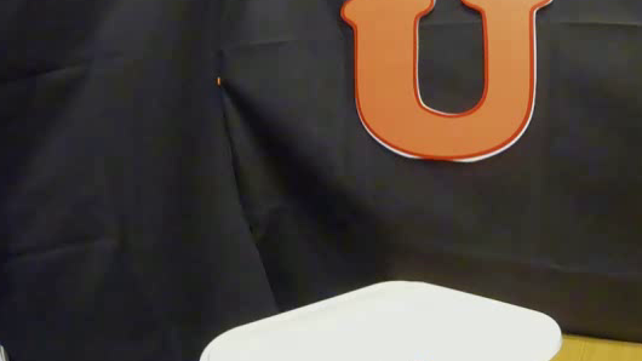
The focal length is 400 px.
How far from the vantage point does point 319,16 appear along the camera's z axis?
56.3 cm

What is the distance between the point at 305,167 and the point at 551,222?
389 mm

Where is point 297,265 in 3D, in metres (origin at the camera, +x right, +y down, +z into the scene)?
(-0.049, 0.182, 0.721)

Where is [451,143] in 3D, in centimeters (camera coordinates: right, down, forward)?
(16.4, -5.6, 47.2)

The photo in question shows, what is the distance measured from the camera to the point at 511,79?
0.41 meters

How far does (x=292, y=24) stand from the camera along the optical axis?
597 millimetres

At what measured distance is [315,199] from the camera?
65.0 centimetres

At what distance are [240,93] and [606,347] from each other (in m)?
0.79

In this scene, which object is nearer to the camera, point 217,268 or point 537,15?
point 537,15

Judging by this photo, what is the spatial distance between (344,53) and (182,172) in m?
0.38

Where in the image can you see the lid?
(378,338)

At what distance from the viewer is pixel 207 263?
732mm

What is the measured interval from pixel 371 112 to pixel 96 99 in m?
0.49

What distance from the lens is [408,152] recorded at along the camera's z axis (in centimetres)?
51.2

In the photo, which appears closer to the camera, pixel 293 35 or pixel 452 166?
pixel 452 166

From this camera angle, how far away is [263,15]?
631 millimetres

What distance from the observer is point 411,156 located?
0.51 meters

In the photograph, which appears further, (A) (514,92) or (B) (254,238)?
(B) (254,238)
